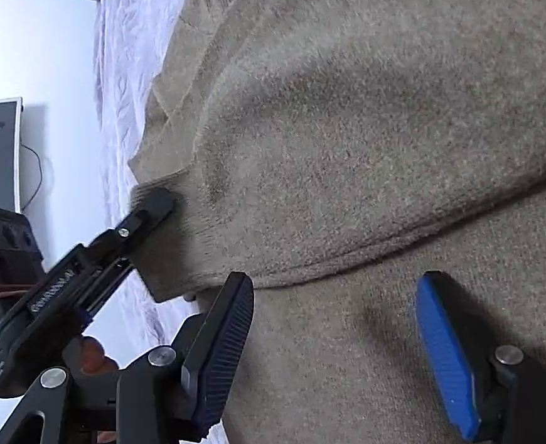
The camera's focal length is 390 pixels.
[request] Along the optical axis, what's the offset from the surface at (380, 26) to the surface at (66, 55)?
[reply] ~144.6 cm
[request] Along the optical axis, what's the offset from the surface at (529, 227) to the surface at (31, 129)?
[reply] ~134.8 cm
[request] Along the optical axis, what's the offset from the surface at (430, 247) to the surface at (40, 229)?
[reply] ~126.7 cm
